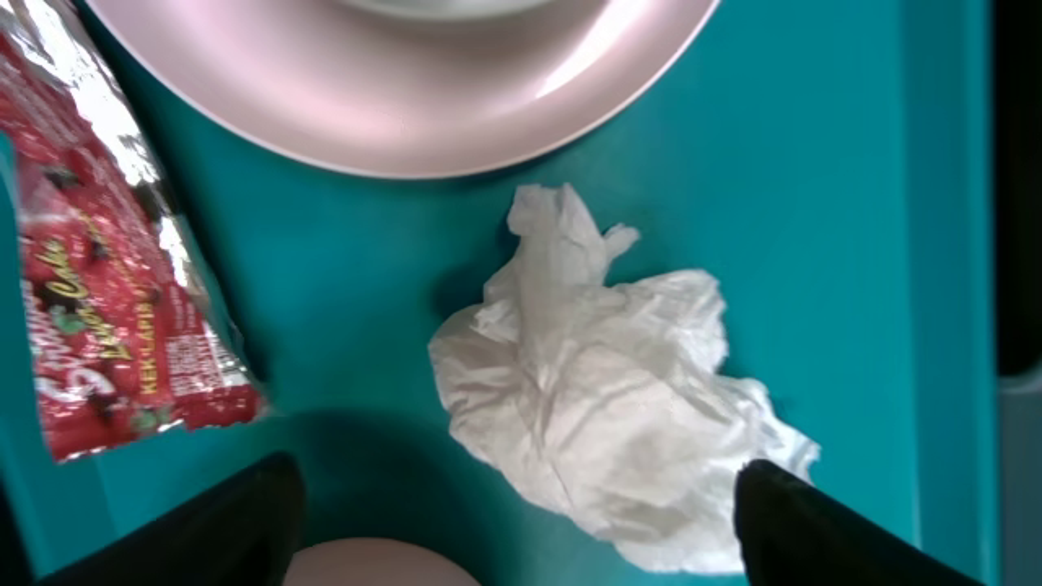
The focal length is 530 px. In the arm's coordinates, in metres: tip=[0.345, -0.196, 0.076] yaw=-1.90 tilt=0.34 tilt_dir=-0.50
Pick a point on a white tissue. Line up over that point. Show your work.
White tissue: pixel (591, 404)
Spot straight below the gripper: (509, 406)
Gap right in the image: about 0.021 m
Gap up in the image: about 0.002 m
Image right, in the arm's axes = (cos(yaw), sin(yaw)) = (cos(-1.90), sin(-1.90)) = (-0.323, -0.946)
Image up, in the arm's axes = (-sin(yaw), cos(yaw)) = (0.946, -0.323)
Move = gap right * image right + gap up * image up = 0.021 * (-0.323, -0.946) + 0.002 * (0.946, -0.323) = (-0.005, -0.021) m
Goal = tip + move = (0.345, -0.196) + (-0.005, -0.021) = (0.340, -0.217) m
Length of the move = sqrt((-0.005)^2 + (-0.021)^2) = 0.022 m
Lined up before the move (within 0.02 m)? 0.022 >= 0.02, so no
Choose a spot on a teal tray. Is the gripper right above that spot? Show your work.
Teal tray: pixel (790, 168)
Spot straight below the gripper: (509, 406)
Gap right in the image: about 0.091 m
Gap up in the image: about 0.066 m
Image right, in the arm's axes = (cos(yaw), sin(yaw)) = (cos(-1.90), sin(-1.90)) = (-0.323, -0.946)
Image up, in the arm's axes = (-sin(yaw), cos(yaw)) = (0.946, -0.323)
Move = gap right * image right + gap up * image up = 0.091 * (-0.323, -0.946) + 0.066 * (0.946, -0.323) = (0.033, -0.107) m
Goal = tip + move = (0.345, -0.196) + (0.033, -0.107) = (0.378, -0.303) m
Length of the move = sqrt(0.033^2 + (-0.107)^2) = 0.112 m
Lined up (within 0.02 m)? 0.112 >= 0.02, so no
